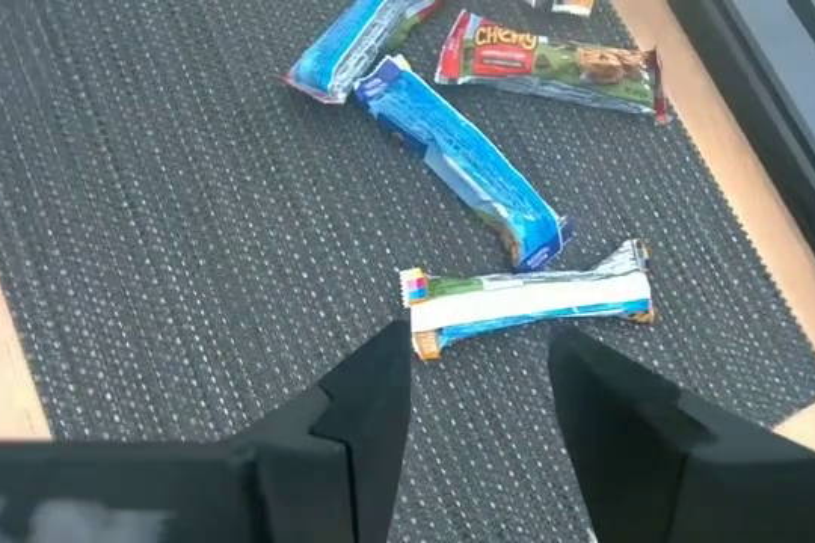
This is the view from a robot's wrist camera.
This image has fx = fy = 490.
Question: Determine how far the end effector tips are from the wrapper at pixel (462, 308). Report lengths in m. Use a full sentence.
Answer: From the fingertips, the distance to the wrapper at pixel (462, 308) comes to 0.118 meters.

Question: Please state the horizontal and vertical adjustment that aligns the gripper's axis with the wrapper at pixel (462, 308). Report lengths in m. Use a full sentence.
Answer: In the gripper's frame, pointing the fingers straight at the wrapper at pixel (462, 308) calls for a shift of 0.002 meters right and 0.040 meters down.

